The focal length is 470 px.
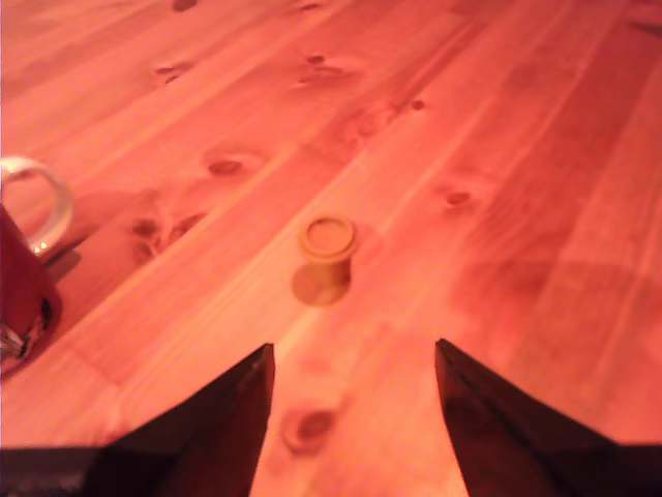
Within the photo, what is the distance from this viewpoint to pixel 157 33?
0.45 metres

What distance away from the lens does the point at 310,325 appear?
9.07 inches

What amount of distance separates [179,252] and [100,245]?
4.8 cm

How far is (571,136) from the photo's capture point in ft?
1.03

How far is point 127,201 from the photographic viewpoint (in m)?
0.30

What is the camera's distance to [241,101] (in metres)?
0.36

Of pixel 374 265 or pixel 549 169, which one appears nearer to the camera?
pixel 374 265

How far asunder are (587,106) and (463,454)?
0.32 m

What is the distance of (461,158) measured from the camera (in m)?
0.31

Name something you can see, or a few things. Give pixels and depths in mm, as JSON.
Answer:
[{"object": "cup", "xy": [23, 274], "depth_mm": 210}]

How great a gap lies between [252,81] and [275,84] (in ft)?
0.07

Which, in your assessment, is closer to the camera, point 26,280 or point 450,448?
point 450,448

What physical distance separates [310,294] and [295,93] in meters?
0.19

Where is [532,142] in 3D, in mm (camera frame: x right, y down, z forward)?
(132, -74, 313)

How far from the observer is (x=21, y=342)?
8.46 inches

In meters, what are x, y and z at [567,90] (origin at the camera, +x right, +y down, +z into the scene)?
(0.173, -0.121, 0.349)

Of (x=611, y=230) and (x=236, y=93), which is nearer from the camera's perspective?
(x=611, y=230)

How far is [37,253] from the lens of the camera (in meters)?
0.24
